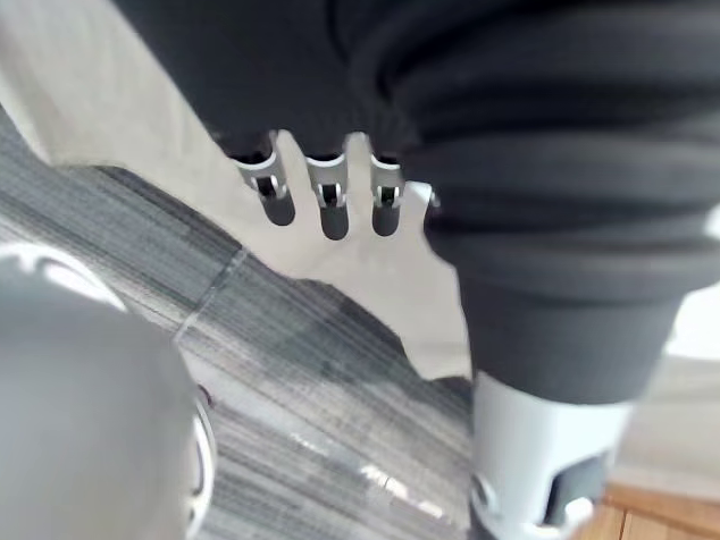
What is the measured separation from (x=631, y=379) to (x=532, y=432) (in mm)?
18

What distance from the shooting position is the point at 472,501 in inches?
3.04

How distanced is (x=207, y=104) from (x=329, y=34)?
4.2 cm

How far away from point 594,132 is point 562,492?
0.208 feet

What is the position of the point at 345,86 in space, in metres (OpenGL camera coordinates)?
(-0.003, 0.035, -0.068)

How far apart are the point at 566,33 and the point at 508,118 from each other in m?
0.01

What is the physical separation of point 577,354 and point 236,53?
7.6 centimetres

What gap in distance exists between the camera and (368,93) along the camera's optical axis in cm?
6.3

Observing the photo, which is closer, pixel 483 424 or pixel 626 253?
pixel 626 253

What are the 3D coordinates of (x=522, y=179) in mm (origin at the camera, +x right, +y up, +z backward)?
(22, 12, -46)

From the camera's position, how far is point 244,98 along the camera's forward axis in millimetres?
77

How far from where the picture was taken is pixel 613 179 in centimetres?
4.0

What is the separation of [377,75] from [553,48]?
1.10 inches

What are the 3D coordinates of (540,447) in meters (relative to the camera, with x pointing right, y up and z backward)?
(0.032, -0.032, -0.059)

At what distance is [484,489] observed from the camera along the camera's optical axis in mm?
71

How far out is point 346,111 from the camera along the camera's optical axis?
0.08 metres

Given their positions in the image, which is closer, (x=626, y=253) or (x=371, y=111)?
(x=626, y=253)

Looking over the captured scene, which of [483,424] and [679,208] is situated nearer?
[679,208]

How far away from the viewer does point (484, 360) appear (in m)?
0.06

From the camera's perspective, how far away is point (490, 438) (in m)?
0.07

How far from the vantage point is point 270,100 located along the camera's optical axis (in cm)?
7.9
